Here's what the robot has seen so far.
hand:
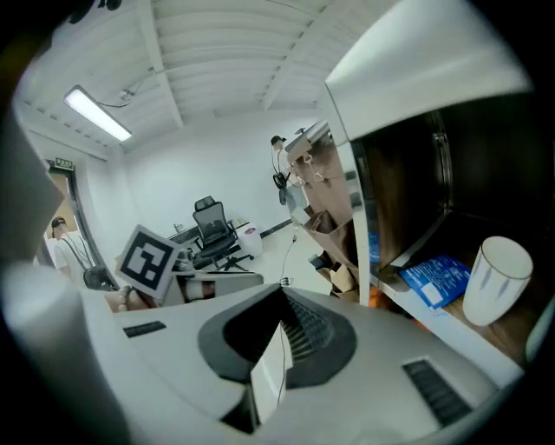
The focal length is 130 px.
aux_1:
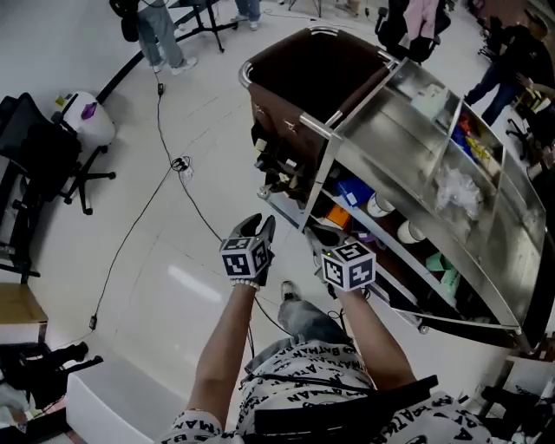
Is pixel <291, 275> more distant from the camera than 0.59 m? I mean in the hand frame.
yes
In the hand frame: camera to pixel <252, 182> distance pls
Pixel <252, 182> sits about 2.43 m away.
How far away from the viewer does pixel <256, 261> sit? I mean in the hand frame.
Depth: 1.90 m.
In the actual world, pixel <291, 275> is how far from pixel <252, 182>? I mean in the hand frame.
That's roughly 1.81 m.
